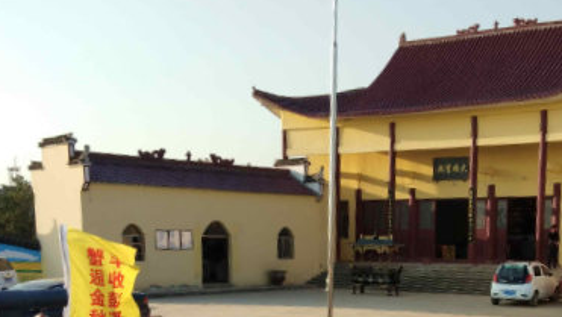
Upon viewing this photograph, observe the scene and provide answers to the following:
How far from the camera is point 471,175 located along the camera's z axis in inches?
921

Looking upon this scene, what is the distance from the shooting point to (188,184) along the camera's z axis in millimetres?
22988

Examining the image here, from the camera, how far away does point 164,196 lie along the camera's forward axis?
22469mm

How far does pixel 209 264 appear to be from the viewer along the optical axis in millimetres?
23963

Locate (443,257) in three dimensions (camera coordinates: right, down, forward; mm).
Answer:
(5283, 3218, 26433)

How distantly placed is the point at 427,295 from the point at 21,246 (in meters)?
10.6

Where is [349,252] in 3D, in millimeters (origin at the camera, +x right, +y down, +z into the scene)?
(2349, 3231, 28120)

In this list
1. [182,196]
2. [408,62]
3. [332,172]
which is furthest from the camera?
[408,62]

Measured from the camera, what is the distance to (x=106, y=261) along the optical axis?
6553 millimetres

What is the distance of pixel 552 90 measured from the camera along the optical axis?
2176 cm

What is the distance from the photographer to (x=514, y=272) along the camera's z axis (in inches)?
722

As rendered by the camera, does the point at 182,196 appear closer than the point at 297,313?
No

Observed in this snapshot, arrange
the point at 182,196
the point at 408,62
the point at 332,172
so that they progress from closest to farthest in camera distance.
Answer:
1. the point at 332,172
2. the point at 182,196
3. the point at 408,62

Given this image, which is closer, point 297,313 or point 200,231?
point 297,313

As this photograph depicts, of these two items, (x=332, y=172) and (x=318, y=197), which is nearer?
(x=332, y=172)

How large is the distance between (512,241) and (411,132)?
15.8ft

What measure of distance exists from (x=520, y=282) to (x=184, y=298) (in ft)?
27.5

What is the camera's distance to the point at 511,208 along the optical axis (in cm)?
2527

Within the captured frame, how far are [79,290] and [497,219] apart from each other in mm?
20748

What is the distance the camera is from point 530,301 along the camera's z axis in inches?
706

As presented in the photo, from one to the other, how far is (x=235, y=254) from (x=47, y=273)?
515cm

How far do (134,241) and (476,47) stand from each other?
12.8 metres

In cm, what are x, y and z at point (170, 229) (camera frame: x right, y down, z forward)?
(-299, 193, 2258)
